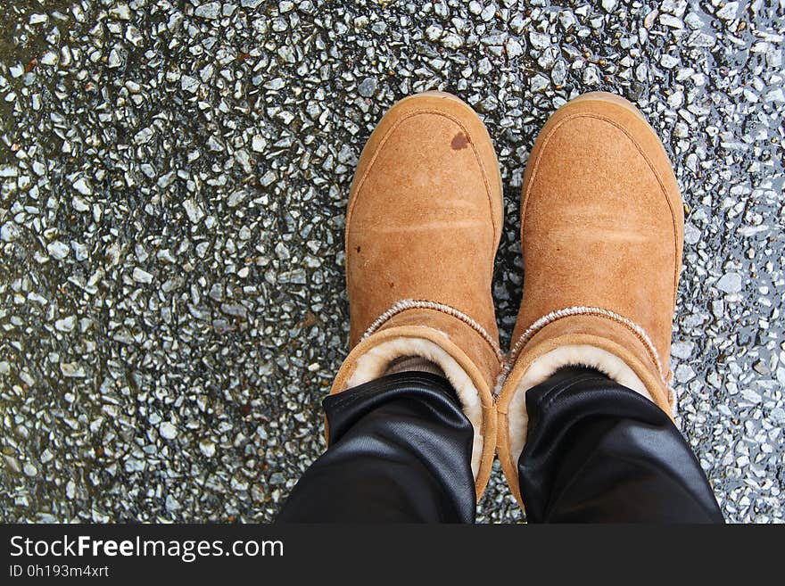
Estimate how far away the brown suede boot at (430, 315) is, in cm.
55.7
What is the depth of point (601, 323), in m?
0.549
